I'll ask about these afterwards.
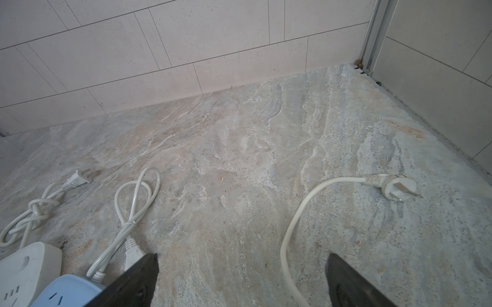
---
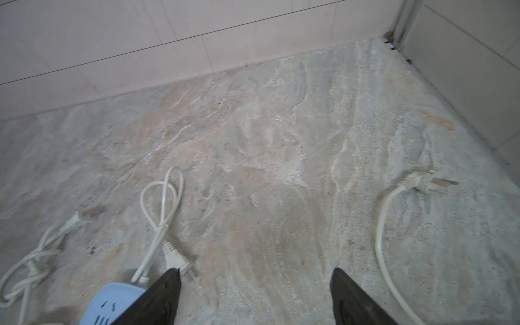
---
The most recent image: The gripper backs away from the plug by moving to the right.
